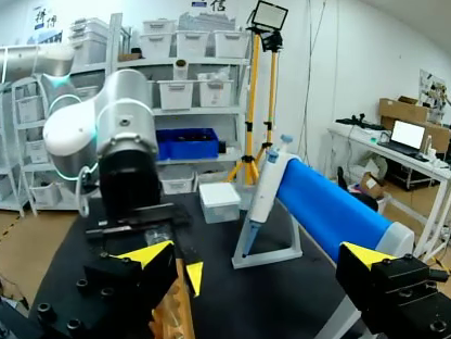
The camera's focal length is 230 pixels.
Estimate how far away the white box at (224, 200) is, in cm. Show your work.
Physical span ≈ 11.0 cm
Opposite edges: (202, 205), (240, 198)
Apparent span = sqrt((240 - 202)^2 + (205 - 198)^2) = 39 px
Distance = focal length * physical span / apparent span = 230 * 11.0 / 39 = 64.9 cm
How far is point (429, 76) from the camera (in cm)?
315.6
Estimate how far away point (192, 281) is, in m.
0.216
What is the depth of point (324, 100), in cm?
270.0
